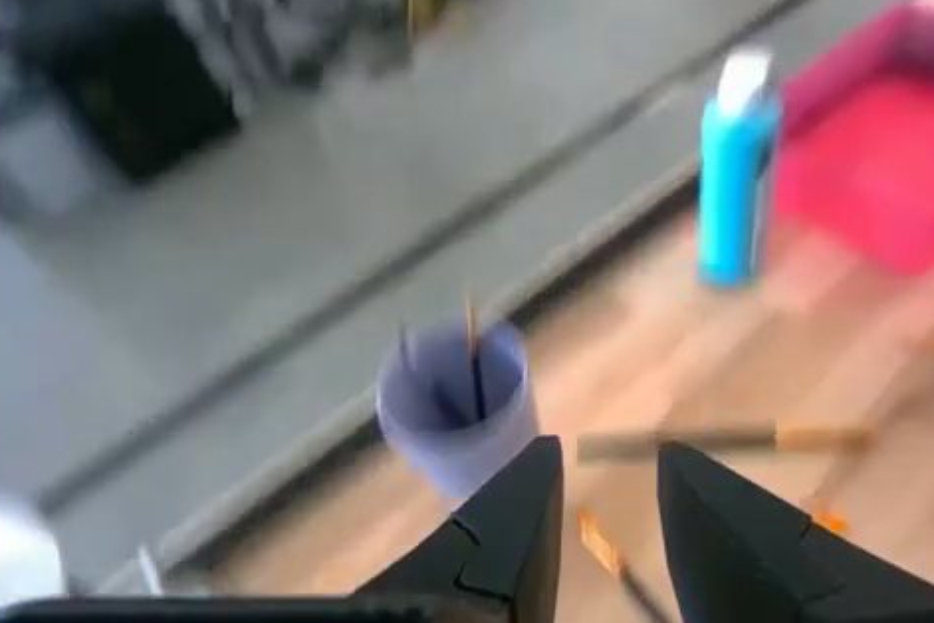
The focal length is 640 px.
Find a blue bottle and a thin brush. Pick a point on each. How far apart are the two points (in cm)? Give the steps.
Blue bottle: at (740, 112), depth ≈ 39.4 cm
Thin brush: at (780, 437), depth ≈ 41.2 cm
Offset across the image ≈ 20.5 cm
Depth offset = 41.2 - 39.4 = 1.8 cm
Total distance = sqrt(offset across the image^2 + depth offset^2) = sqrt(20.5^2 + 1.8^2) = 20.6 cm
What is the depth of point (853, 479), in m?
0.391
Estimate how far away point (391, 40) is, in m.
2.731
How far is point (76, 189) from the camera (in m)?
2.371
